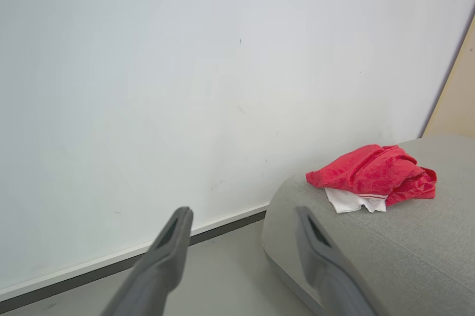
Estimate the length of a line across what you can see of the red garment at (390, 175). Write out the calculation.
True size ≈ 20.4 cm
Opposite edges: (335, 160), (435, 187)
Apparent size = √((435 - 335)² + (187 - 160)²) = 104 px
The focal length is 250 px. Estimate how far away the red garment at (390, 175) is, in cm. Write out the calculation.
Depth = focal length × true size / apparent size = 250 × 20.4 / 104 = 49.0 cm
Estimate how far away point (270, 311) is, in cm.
65.3
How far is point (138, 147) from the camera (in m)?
0.583
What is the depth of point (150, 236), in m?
0.724
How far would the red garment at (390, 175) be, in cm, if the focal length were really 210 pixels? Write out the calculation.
Depth = focal length × true size / apparent size = 210 × 20.4 / 104 = 41.2 cm
